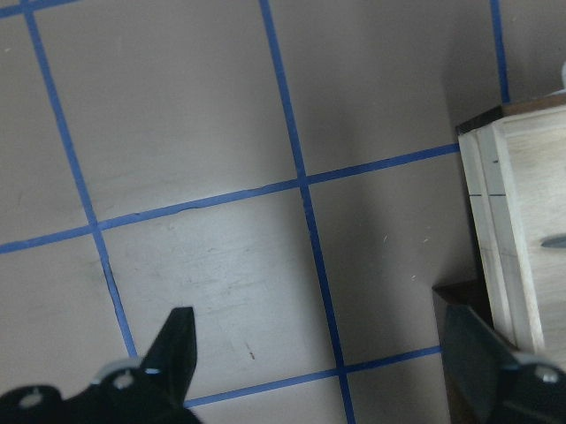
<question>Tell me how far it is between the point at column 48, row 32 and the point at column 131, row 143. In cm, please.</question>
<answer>~13.3cm</answer>
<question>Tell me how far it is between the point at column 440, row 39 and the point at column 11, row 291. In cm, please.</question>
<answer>~53.9cm</answer>
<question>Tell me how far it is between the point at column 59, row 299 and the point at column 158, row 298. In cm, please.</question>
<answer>~10.8cm</answer>
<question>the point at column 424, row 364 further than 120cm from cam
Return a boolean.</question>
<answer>false</answer>
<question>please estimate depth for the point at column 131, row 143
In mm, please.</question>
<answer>~435mm</answer>
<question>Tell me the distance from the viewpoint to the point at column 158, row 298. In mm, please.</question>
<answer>~465mm</answer>
